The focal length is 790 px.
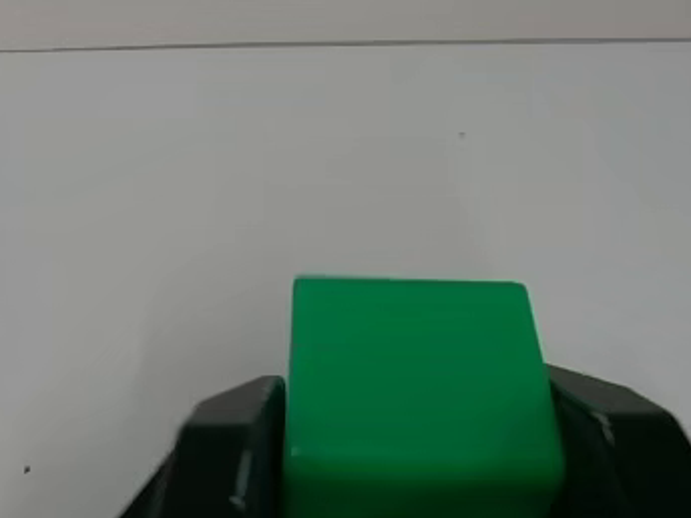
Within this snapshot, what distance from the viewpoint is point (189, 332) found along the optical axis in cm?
11.9

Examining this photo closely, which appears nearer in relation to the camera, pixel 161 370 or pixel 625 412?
pixel 625 412

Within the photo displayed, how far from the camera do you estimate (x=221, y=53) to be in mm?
189

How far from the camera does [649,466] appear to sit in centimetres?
6.8

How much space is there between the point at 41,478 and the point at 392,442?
1.98 inches

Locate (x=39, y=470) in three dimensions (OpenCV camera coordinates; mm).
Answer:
(-40, 28, 99)

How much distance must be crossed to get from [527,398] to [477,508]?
1.2 centimetres

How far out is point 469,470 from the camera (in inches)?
2.95

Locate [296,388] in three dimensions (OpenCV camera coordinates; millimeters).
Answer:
(-5, 14, 82)

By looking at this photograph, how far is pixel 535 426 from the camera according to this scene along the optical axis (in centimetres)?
7.8

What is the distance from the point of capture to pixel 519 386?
0.268ft

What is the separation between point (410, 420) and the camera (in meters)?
0.08

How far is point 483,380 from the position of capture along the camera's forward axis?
3.23 inches

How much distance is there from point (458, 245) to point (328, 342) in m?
0.06

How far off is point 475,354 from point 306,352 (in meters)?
0.02

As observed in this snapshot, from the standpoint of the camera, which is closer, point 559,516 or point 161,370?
point 559,516

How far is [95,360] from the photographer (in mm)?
114

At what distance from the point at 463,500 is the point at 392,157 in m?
0.09

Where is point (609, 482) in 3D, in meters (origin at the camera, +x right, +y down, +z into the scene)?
(0.023, 0.020, 0.068)

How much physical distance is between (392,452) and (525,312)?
0.03 m

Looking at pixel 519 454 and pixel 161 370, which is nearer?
pixel 519 454
